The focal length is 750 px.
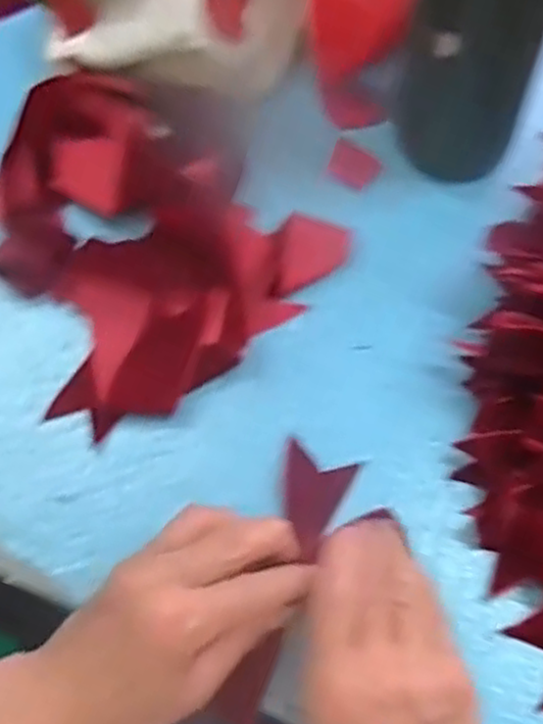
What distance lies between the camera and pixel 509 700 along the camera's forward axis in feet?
1.099

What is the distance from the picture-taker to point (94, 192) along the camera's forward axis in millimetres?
497

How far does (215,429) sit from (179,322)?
0.207 ft

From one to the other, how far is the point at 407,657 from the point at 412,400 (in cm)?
15.6

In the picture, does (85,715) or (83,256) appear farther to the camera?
(83,256)

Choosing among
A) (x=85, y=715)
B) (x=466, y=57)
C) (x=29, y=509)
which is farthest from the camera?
(x=466, y=57)

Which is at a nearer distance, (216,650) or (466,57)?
(216,650)

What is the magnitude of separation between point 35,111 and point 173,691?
352mm

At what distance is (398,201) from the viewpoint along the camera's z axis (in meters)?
0.488

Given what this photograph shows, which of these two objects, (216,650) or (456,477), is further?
(456,477)

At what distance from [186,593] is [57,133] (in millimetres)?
311

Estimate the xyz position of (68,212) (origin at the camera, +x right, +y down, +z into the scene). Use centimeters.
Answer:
(-12.8, -9.3, 48.7)

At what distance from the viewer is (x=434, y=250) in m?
0.465

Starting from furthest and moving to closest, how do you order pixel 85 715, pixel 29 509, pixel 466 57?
pixel 466 57
pixel 29 509
pixel 85 715

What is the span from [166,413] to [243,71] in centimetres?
25.2

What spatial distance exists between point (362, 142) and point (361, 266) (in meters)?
0.109

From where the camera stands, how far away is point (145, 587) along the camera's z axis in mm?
311

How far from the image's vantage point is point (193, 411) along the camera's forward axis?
41.1 cm

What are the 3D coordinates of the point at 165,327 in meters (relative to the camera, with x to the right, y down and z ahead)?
(-0.058, -0.018, 0.417)

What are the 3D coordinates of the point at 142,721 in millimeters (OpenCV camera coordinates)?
(-55, 154, 311)

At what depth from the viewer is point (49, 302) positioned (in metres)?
0.456

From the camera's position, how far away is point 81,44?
525mm

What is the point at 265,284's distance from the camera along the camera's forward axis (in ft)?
1.456
